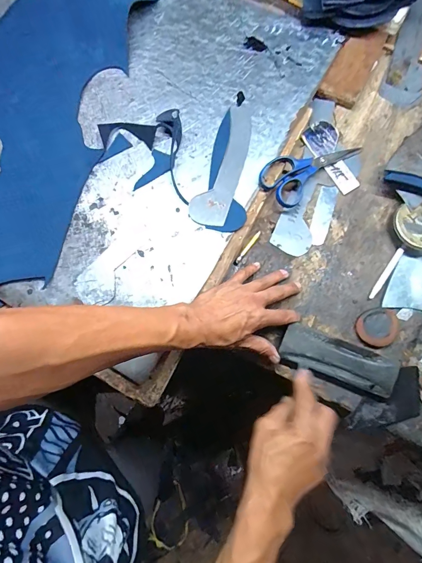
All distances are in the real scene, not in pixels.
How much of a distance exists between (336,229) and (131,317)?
0.333m

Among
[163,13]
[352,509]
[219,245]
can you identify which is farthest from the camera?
[352,509]

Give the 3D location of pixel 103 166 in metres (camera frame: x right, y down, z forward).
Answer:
(-0.163, -0.175, 0.499)

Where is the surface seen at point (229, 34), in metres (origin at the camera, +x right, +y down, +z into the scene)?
(0.031, -0.417, 0.555)

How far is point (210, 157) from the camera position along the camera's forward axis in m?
0.501

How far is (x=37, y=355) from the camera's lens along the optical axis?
0.813 feet

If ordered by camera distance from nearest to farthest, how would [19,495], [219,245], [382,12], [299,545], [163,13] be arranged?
[19,495]
[219,245]
[382,12]
[163,13]
[299,545]

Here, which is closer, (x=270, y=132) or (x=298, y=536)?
(x=270, y=132)

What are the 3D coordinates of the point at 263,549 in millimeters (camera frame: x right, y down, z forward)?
(50, 256, 313)

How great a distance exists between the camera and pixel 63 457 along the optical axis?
47.2 centimetres

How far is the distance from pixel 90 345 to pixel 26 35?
60.1 cm

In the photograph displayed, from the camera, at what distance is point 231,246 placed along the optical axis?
45.7 cm

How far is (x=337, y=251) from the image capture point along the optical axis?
48.1 cm

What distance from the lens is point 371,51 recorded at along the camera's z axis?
21.06 inches

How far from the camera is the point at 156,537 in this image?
3.931 feet

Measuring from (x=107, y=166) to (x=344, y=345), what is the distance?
0.430m

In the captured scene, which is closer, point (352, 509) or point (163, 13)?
point (163, 13)

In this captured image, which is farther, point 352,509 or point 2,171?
point 352,509

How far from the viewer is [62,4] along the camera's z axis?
1.915 ft

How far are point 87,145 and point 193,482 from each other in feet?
4.032

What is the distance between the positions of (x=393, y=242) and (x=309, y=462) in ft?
1.068

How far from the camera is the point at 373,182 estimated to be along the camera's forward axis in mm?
503

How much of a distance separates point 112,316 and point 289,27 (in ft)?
1.853
